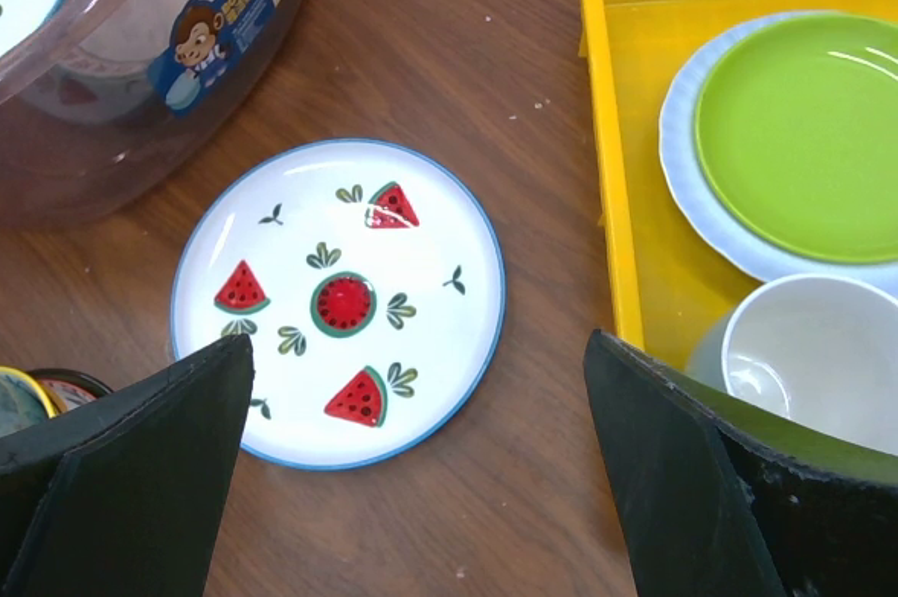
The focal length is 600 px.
Picture the camera frozen in place: which way must the white cup move to reach the horizontal centre of the image?

left

To get to the white cup in this view, which way must the plate at (346, 253) slide, left or right?

right

Take the white cup as the reference point: in the frame, is the plate at (346, 253) up or down from it?

up

If the gripper travels 300mm the way it's pointing, do its fingertips pass the point level with the plate at (346, 253)? Write 1 for yes and 0 for no.

1

